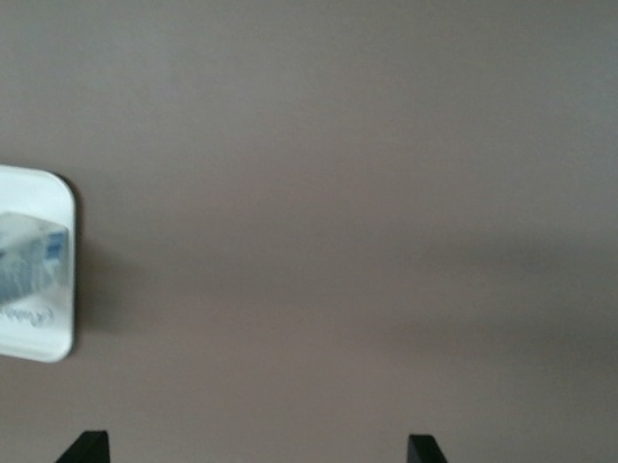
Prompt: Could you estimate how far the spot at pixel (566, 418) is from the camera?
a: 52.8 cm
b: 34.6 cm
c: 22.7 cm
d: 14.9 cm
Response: a

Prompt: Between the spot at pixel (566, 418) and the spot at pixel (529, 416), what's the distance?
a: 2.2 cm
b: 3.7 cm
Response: b

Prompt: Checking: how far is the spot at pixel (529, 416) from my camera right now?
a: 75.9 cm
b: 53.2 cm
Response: b

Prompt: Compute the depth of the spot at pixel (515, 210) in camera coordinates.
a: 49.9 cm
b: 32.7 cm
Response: a

